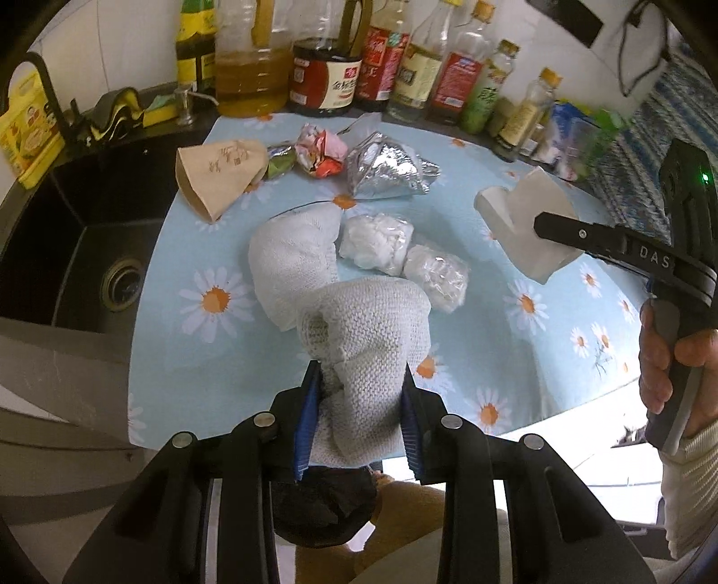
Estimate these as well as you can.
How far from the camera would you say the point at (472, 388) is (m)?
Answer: 0.214
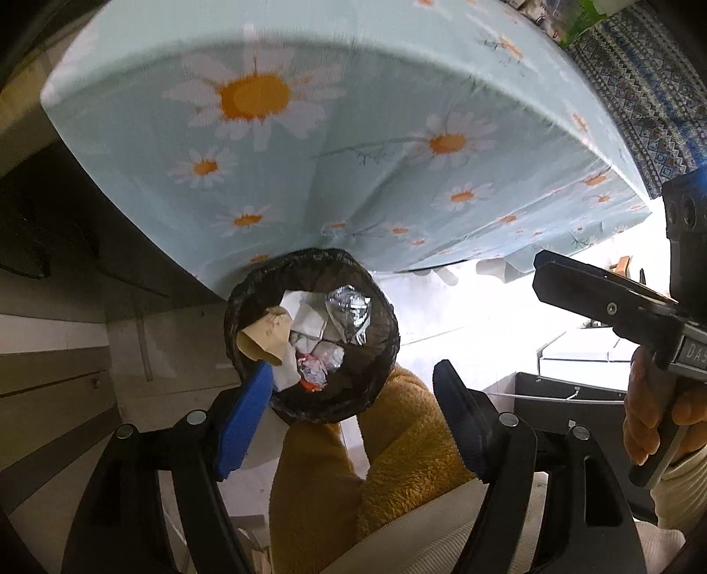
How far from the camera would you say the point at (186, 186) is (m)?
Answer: 0.120
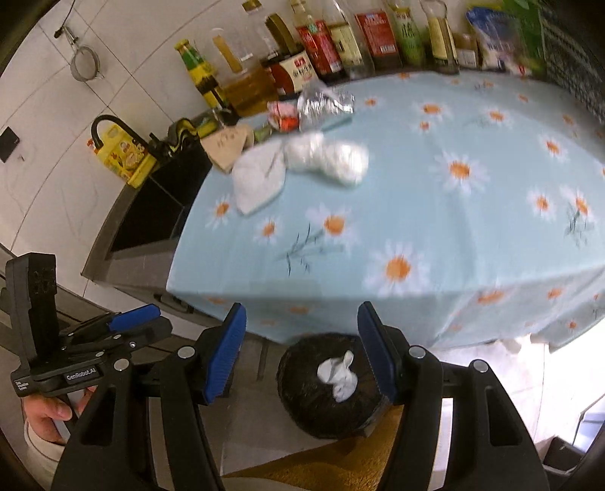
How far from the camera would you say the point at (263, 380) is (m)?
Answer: 1.061
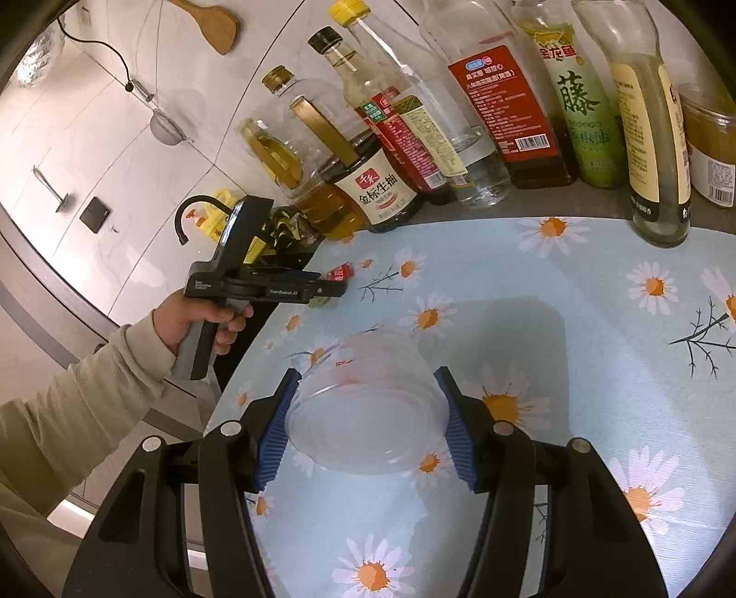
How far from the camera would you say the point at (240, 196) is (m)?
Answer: 0.850
